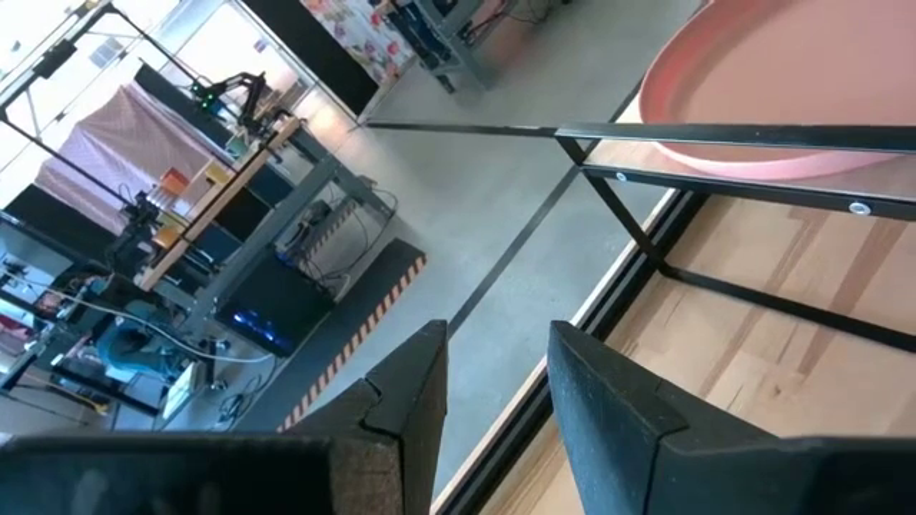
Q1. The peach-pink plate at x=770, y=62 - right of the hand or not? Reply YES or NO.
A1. YES

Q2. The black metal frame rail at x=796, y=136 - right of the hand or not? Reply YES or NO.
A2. YES

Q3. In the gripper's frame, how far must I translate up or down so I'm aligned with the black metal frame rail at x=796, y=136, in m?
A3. 0.040 meters up

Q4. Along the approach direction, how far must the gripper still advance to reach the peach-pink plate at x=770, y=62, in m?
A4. approx. 0.194 meters

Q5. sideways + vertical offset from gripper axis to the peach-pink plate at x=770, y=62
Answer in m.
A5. 0.169 meters right, then 0.073 meters up

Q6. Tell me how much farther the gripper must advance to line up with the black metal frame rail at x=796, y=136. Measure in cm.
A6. approx. 9.3 centimeters

